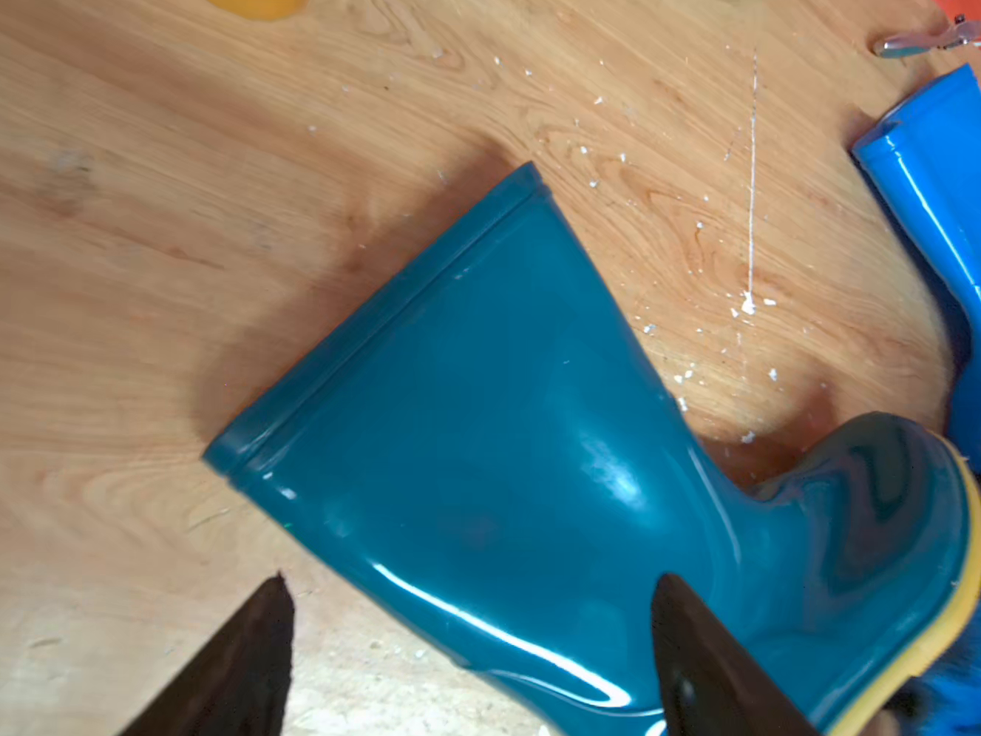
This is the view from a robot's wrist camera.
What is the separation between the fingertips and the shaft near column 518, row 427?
10.1 cm.
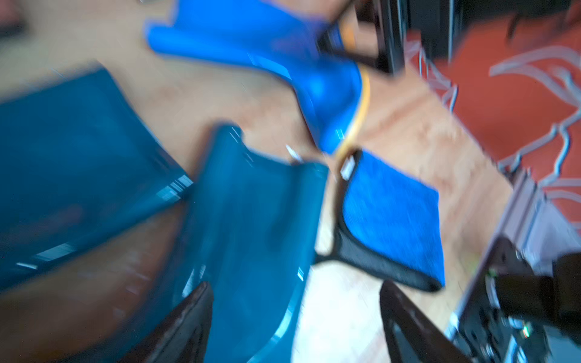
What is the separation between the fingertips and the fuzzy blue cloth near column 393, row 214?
22.5 cm.
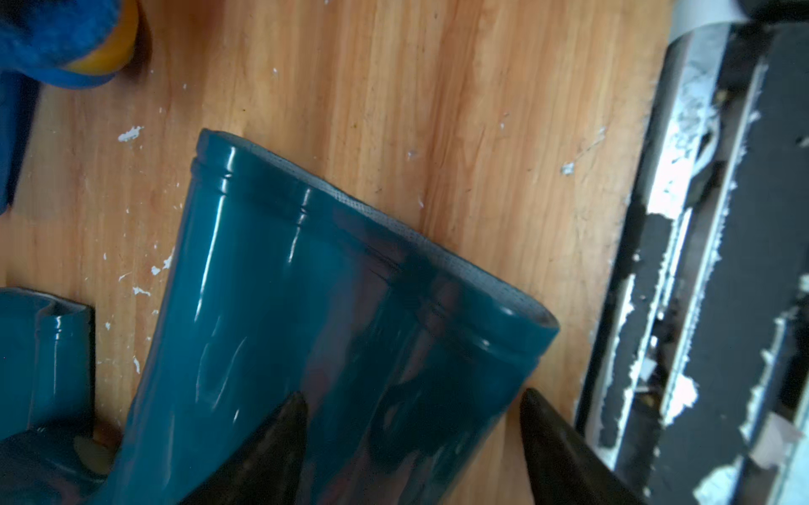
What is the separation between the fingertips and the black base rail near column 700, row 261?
9.9 cm.
